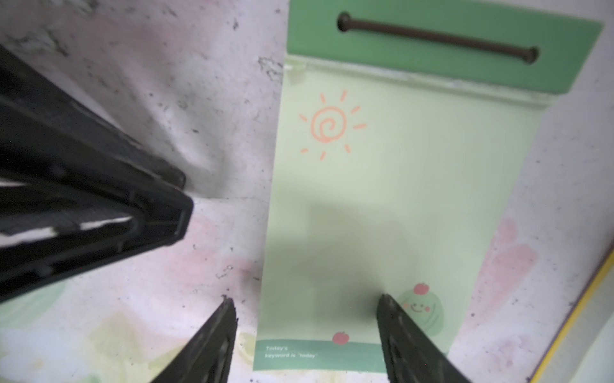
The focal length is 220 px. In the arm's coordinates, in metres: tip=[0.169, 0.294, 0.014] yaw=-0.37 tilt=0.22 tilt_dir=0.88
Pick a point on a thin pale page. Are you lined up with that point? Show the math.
Thin pale page: pixel (401, 150)
Where the gripper would land: (305, 310)
Gap right in the picture ≈ 0.034 m
Gap up in the picture ≈ 0.066 m
Picture right, in the arm's axes = (cos(yaw), sin(yaw)) = (cos(-0.37), sin(-0.37)) = (0.932, -0.362)
Picture up, in the arm's axes = (-sin(yaw), cos(yaw)) = (0.362, 0.932)
Move = gap right · picture right + gap up · picture up = 0.034 · (0.932, -0.362) + 0.066 · (0.362, 0.932) = (0.056, 0.049) m
New position = tip + move = (0.169, 0.294) + (0.056, 0.049) = (0.225, 0.343) m
Distance to move = √(0.056² + 0.049²) = 0.074 m
Lined up (within 0.02 m)? 0.074 ≥ 0.02, so no
